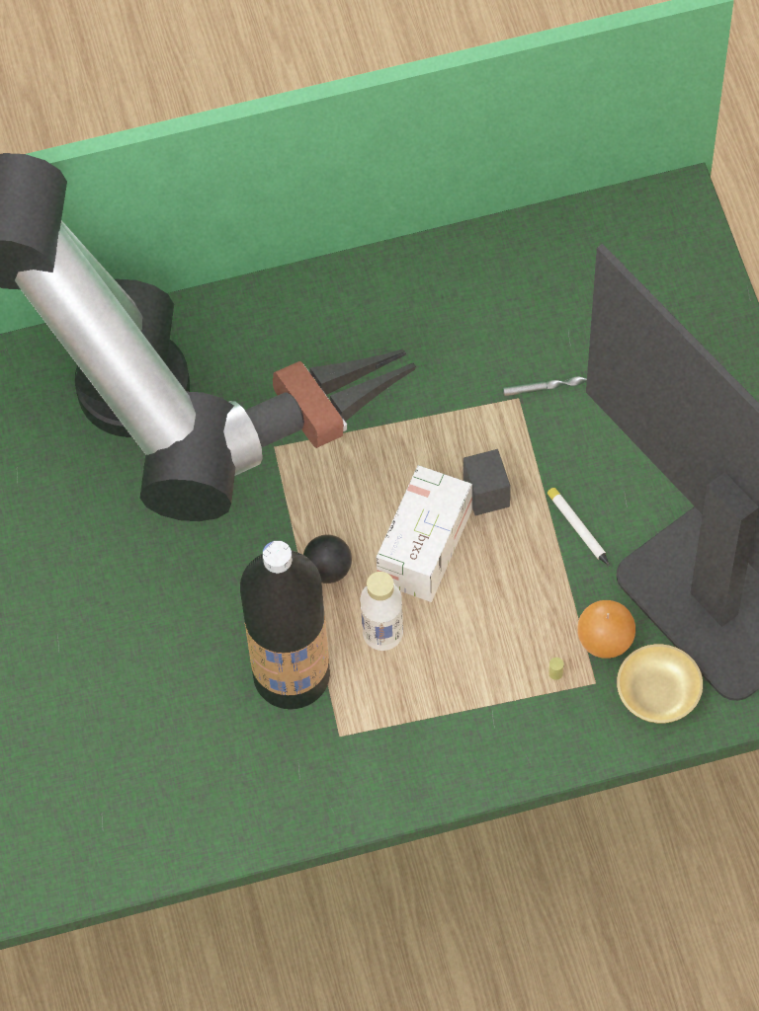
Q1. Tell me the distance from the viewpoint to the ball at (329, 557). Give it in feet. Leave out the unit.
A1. 11.4

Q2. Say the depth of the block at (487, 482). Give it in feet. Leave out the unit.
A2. 11.5

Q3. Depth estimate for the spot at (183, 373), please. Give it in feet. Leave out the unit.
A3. 11.8

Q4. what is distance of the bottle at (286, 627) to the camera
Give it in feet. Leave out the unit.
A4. 10.7

